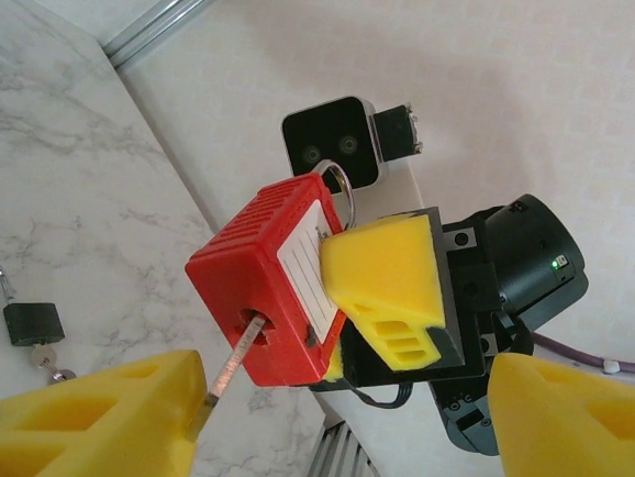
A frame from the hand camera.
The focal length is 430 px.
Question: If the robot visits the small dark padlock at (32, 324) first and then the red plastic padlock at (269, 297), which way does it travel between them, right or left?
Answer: right

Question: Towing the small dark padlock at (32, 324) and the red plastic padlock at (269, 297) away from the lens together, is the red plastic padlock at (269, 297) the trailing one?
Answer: yes

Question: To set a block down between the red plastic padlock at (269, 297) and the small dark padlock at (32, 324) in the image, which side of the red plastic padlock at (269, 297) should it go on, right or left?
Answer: left

